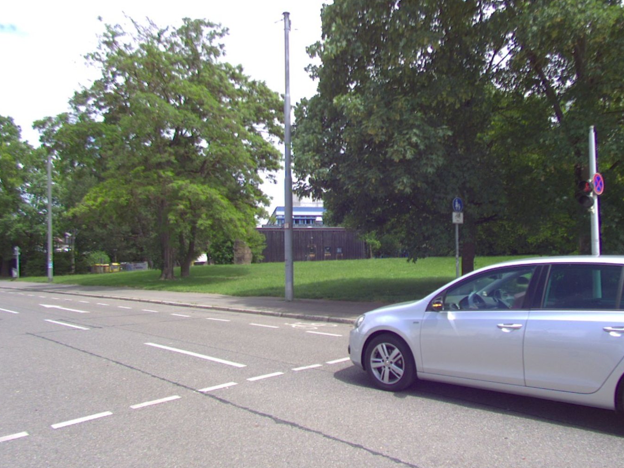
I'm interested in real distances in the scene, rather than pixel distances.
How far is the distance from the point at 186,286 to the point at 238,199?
36.7ft

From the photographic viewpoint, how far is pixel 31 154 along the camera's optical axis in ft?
190

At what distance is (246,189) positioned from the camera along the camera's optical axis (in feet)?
110

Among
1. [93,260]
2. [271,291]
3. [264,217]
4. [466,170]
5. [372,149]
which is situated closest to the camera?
[372,149]

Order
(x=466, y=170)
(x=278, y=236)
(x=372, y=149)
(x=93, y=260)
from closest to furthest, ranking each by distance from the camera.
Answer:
(x=372, y=149), (x=466, y=170), (x=278, y=236), (x=93, y=260)

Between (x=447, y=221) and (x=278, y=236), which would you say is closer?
(x=447, y=221)

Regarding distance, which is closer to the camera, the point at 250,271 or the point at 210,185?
the point at 210,185

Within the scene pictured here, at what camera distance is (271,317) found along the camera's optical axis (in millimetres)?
12339

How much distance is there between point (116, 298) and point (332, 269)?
648 inches

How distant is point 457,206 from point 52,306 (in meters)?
14.0

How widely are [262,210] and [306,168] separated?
54.5ft

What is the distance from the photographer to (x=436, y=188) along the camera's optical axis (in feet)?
43.6

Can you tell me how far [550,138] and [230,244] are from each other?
41.9 metres

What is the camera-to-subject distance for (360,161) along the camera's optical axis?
41.7 ft

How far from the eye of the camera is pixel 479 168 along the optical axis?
13.4 m

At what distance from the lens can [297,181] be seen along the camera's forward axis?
14967 millimetres

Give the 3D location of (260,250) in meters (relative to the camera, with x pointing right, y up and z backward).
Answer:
(-5.41, -1.73, -49.98)

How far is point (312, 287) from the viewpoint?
20.8 m

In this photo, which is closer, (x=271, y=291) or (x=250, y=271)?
(x=271, y=291)

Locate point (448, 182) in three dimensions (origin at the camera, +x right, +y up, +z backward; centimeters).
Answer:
(399, 144, -1334)

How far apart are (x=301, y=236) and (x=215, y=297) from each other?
37591 millimetres

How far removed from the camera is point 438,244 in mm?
13162

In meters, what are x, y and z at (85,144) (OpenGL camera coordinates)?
(-13.48, 5.18, -29.16)
